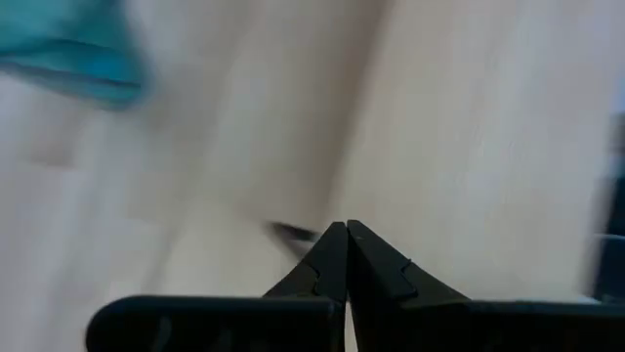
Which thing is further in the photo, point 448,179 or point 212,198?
point 448,179

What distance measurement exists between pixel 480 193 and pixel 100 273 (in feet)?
1.284

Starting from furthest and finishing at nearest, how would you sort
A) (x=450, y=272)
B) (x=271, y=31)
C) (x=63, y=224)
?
(x=450, y=272) > (x=271, y=31) > (x=63, y=224)

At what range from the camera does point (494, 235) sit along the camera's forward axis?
37.0cm

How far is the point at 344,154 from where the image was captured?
1.053ft

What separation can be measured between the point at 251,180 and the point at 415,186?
0.175 meters

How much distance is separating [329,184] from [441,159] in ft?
0.441

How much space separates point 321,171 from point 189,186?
0.124 meters

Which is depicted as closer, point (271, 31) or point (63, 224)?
point (63, 224)

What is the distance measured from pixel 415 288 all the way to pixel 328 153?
0.850ft

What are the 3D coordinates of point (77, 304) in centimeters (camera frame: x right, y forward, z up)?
(-19.5, 25.5, -10.2)

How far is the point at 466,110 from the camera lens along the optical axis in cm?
36.2

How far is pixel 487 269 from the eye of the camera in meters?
0.367

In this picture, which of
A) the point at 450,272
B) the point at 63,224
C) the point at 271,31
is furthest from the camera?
the point at 450,272

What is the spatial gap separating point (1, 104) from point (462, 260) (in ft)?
1.483

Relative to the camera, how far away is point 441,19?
0.354 m

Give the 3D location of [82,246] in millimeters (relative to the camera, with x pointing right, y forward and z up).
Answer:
(-192, 257, -55)

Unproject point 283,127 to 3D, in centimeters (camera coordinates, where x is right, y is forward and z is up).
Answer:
(-3.1, 30.5, 5.0)

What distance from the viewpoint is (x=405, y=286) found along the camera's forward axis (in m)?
0.063

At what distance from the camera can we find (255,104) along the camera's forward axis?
11.72 inches

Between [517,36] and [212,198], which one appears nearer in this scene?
[212,198]

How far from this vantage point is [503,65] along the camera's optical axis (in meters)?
0.377

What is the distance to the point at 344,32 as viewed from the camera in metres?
0.323
